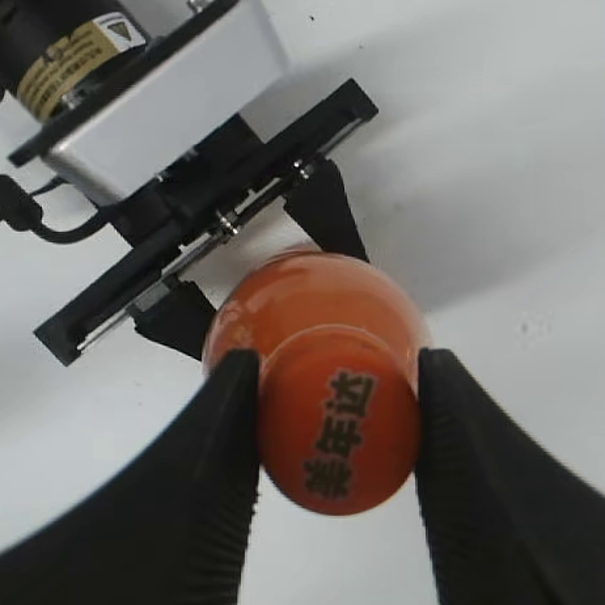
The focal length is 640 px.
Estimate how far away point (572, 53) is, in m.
0.34
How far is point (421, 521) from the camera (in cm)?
34.5
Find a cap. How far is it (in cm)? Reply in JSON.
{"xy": [338, 428], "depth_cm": 10.9}
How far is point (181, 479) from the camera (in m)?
0.08
